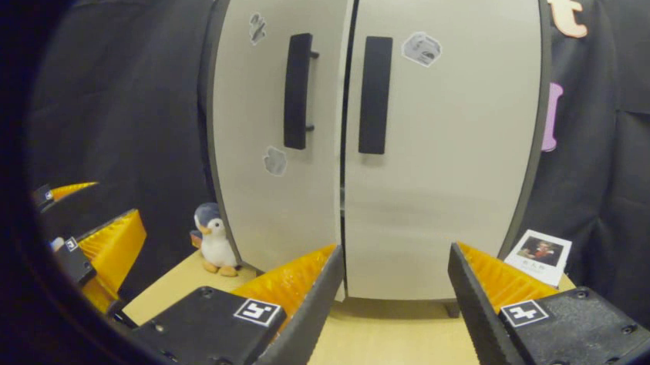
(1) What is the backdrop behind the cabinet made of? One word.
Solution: Fabric
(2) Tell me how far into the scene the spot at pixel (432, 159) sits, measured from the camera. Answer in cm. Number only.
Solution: 26.2
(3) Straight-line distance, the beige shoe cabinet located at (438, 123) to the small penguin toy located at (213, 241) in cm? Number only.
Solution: 61.8
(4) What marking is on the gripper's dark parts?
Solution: They have square black-and-white marker tags on them.
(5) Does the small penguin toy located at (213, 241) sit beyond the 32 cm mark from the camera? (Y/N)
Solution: Y
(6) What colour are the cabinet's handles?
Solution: Black or dark grey
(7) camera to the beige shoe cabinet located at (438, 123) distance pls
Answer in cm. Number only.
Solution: 24.4
